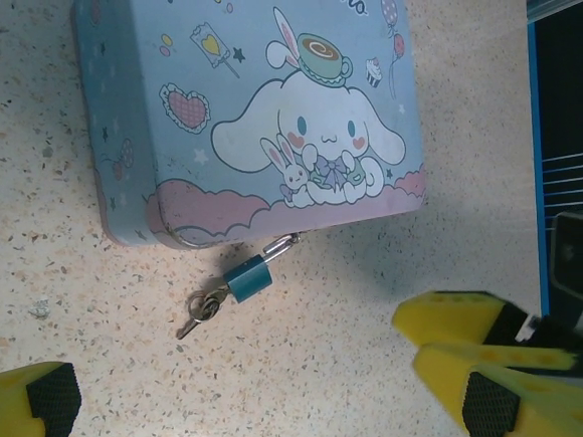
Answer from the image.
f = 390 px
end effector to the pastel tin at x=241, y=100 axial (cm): 9
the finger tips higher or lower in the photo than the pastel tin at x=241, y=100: lower
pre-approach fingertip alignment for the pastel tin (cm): left 1, up 5
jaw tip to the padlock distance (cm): 13
